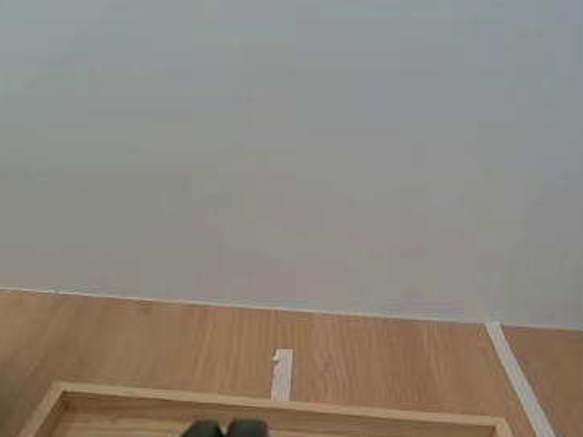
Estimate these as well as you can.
Pixel (580, 223) appears at a camera distance of 0.467 metres.
Looking through the camera, the wooden tray @ (281, 406) is about 0.346 metres away.
Pixel (567, 15) sits 0.417 metres from the camera.
Between pixel (434, 379) and the wooden tray @ (281, 406), the distance is 0.129 metres.
The actual distance between pixel (427, 398) and pixel (567, 15) is close to 0.265 metres.
Relative to the camera, pixel (434, 379) sits at a depth of 0.423 metres.
